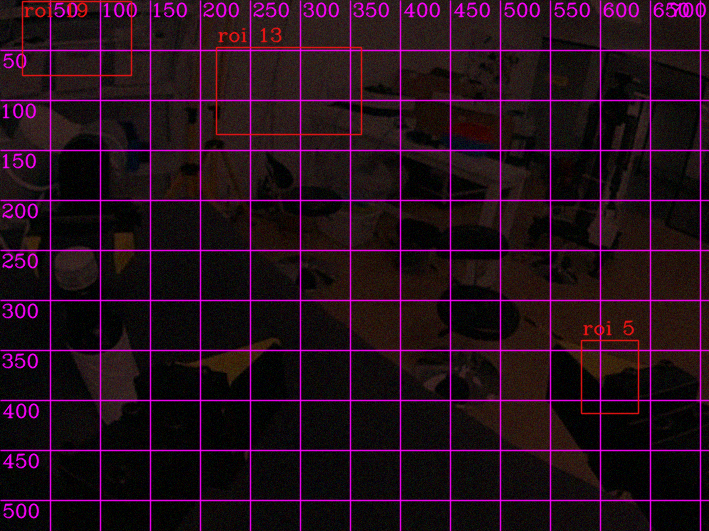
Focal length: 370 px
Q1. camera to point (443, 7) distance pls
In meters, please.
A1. The camera is 3.1 m from point (443, 7).

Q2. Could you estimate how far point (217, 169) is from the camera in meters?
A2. 2.5 m or so.

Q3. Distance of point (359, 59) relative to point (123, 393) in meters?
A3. Just about 3.1 m.

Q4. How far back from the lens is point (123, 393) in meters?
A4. Point (123, 393) sits about 0.3 m away.

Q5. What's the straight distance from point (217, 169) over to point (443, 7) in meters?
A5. Estimated: 2.7 m.

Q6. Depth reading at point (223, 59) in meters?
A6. Close to 1.8 m.

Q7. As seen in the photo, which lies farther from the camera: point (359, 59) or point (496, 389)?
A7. It's point (359, 59).

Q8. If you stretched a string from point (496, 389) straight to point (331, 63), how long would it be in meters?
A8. About 2.6 m.

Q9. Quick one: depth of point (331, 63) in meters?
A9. Depth: 2.7 m.

